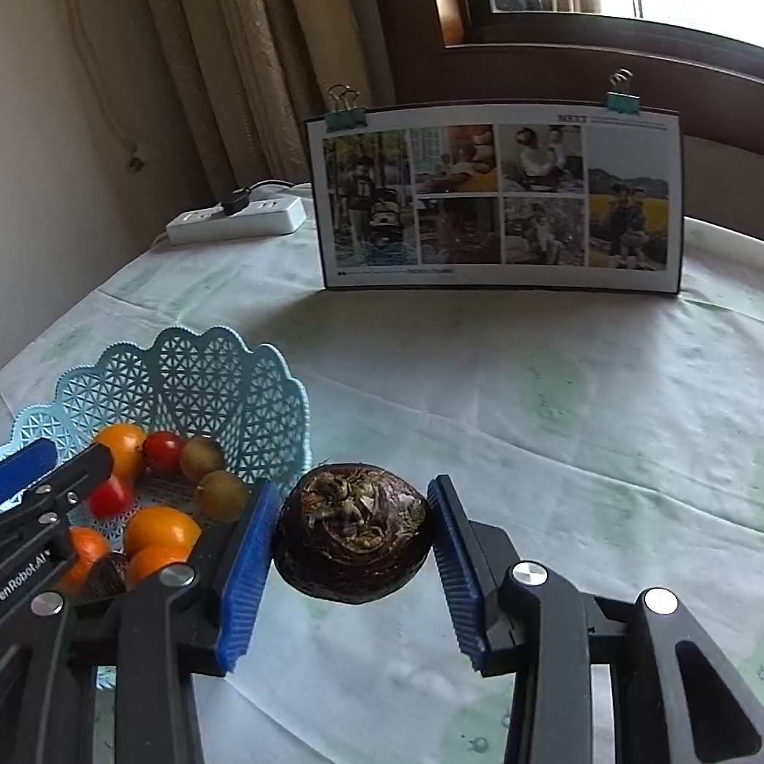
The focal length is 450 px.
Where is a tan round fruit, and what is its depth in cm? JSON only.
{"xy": [220, 497], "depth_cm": 20.9}
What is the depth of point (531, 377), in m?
0.258
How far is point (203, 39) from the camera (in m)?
0.623
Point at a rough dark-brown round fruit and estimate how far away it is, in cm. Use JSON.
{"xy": [355, 530], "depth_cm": 10.3}
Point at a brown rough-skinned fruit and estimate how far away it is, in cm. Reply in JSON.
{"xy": [106, 580], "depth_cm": 16.3}
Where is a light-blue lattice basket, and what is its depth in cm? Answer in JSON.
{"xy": [196, 384], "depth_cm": 26.8}
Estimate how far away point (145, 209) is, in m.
0.789
